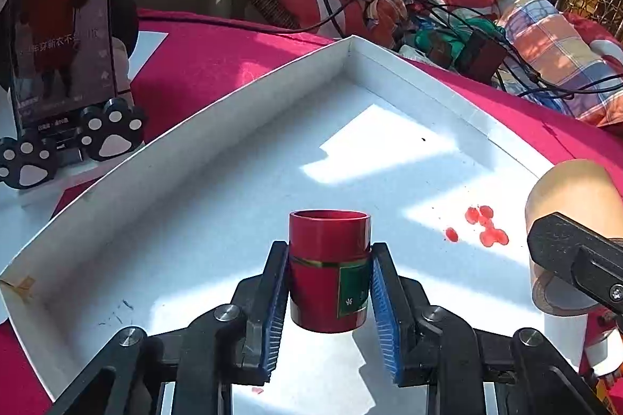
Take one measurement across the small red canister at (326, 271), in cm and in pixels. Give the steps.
True span ≈ 2.6 cm
Endpoints: (291, 271), (370, 271)
Span in pixels = 370 - 291 = 79 px
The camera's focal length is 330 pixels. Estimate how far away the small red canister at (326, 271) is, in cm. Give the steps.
Depth = focal length × true span / span in pixels = 330 × 2.6 / 79 = 10.9 cm
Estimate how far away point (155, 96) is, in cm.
21.4
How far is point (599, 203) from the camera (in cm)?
8.7
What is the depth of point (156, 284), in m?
0.136
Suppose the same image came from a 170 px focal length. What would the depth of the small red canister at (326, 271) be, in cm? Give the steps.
Depth = focal length × true span / span in pixels = 170 × 2.6 / 79 = 5.6 cm
